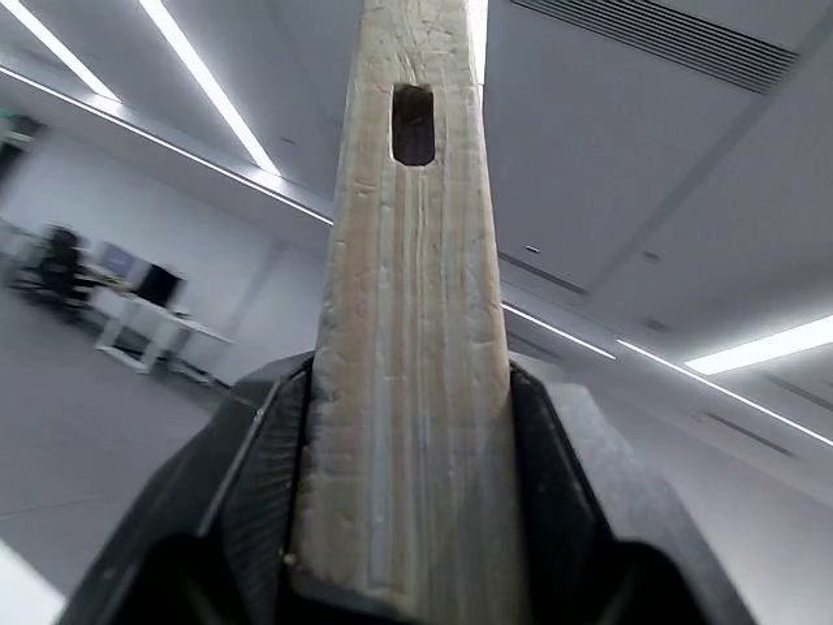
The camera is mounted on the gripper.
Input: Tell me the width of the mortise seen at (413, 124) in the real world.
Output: 1.2 centimeters
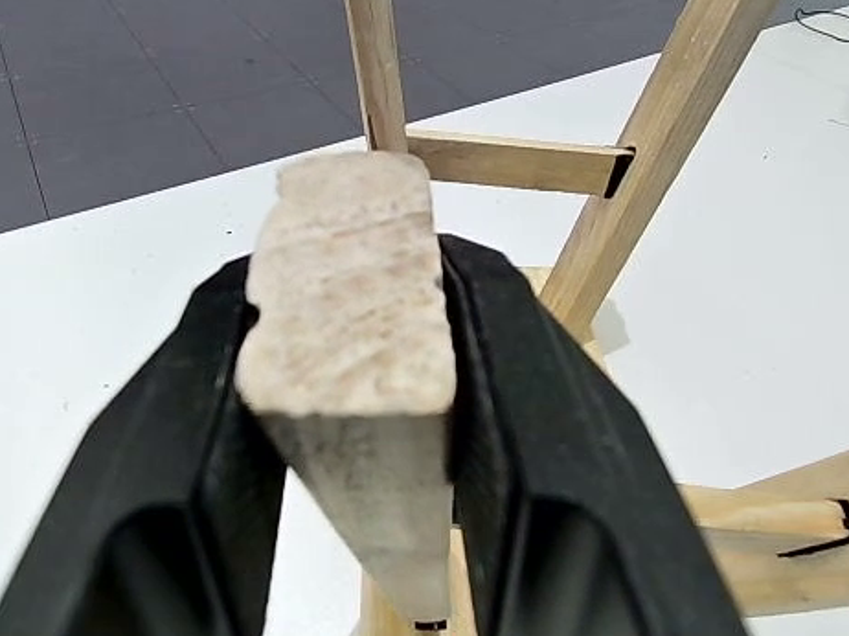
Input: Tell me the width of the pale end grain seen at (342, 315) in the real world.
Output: 2.4 centimeters
